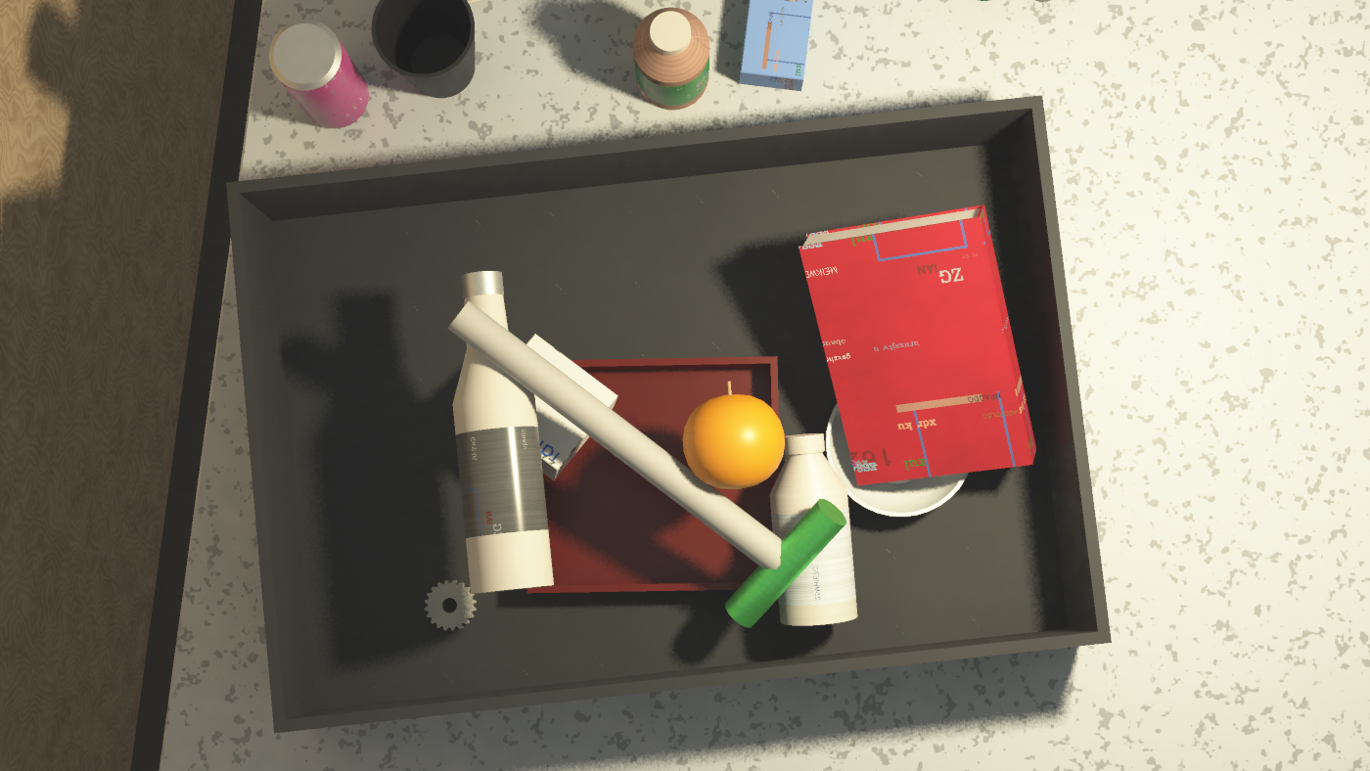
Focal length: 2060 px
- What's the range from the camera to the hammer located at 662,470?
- 1.49m
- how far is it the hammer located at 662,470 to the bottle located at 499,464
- 0.12m
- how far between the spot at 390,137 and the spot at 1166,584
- 0.70m
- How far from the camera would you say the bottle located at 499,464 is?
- 1.47m
